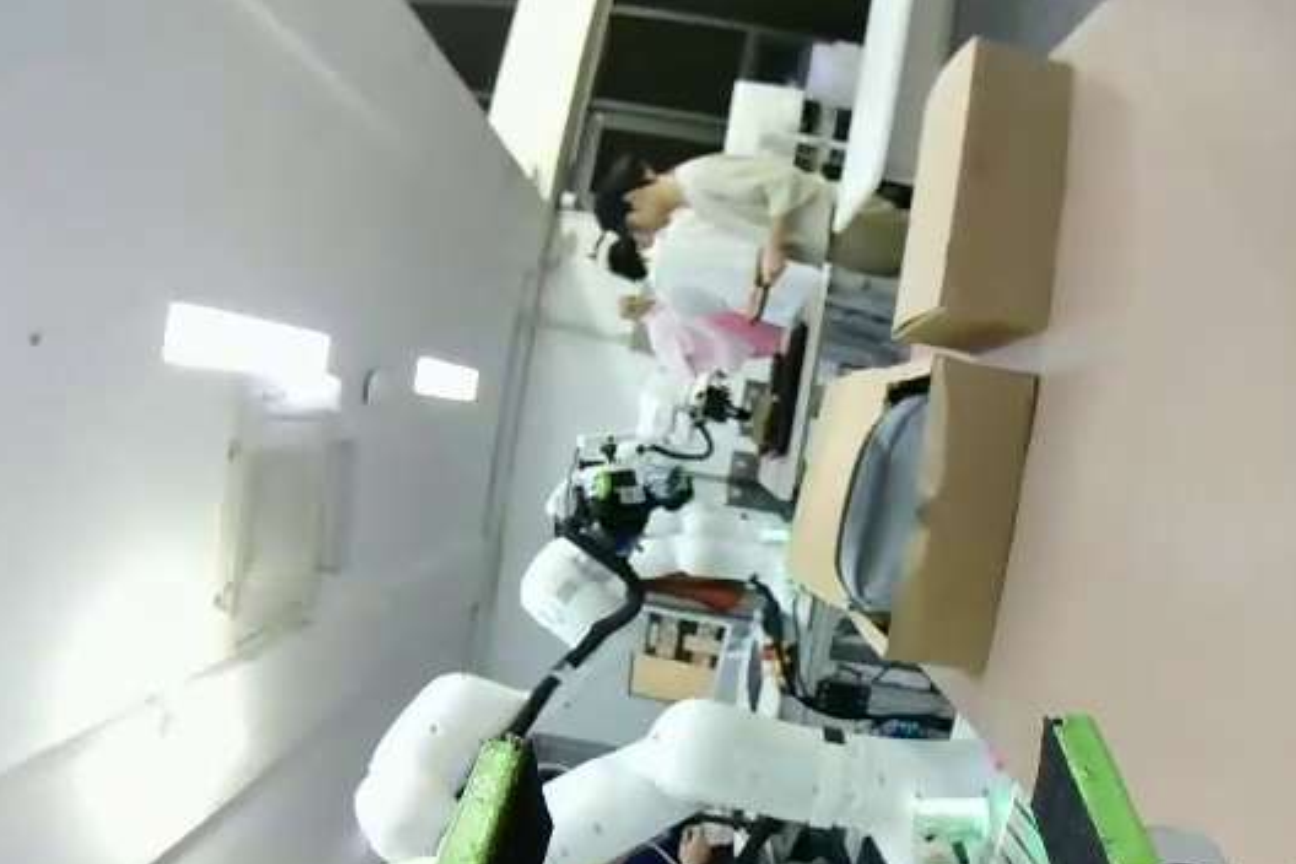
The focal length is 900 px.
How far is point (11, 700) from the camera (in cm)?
155.2
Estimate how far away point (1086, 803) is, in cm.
11.4
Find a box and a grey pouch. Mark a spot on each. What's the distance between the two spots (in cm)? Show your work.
Box: pixel (938, 624), depth ≈ 68.3 cm
Grey pouch: pixel (884, 489), depth ≈ 78.5 cm
Difference across the image ≈ 11.2 cm
Depth difference = 78.5 − 68.3 = 10.2 cm
Straight-line distance = √(difference across the image² + depth difference²) = √(11.2² + 10.2²) = 15.1 cm
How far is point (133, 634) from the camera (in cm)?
204.8
